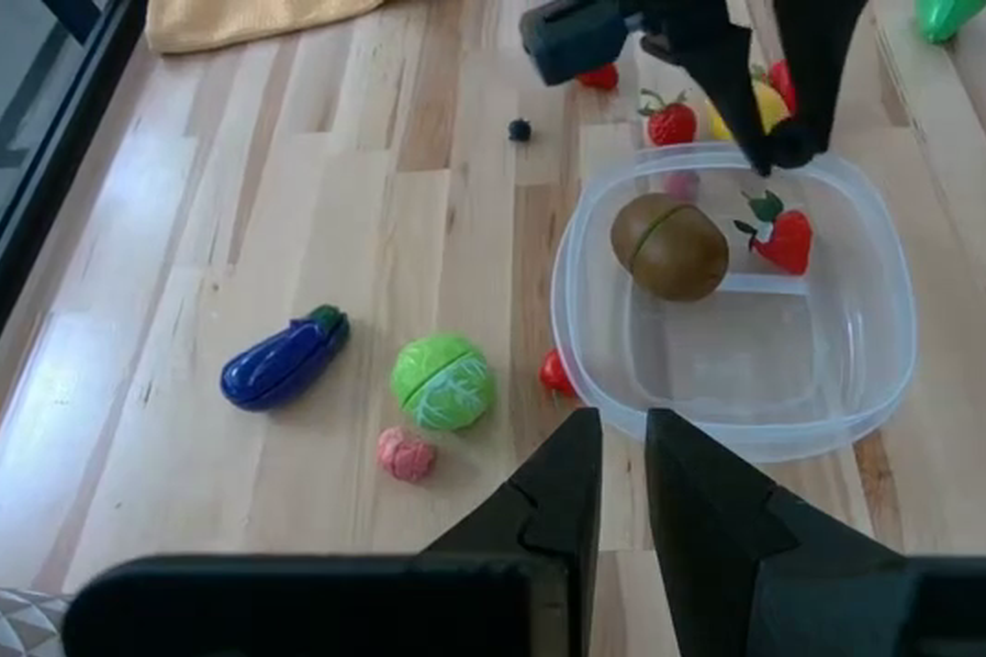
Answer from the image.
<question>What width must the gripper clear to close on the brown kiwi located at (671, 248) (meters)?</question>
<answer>0.067 meters</answer>
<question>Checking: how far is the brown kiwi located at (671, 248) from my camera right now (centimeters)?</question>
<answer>31.3 centimeters</answer>
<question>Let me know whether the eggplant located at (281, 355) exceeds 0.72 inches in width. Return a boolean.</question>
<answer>true</answer>
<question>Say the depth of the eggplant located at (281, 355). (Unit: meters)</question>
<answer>0.314 meters</answer>
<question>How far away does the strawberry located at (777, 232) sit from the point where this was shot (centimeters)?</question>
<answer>33.3 centimeters</answer>
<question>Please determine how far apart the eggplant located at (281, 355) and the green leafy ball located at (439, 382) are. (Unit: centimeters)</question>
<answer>9.4 centimeters</answer>
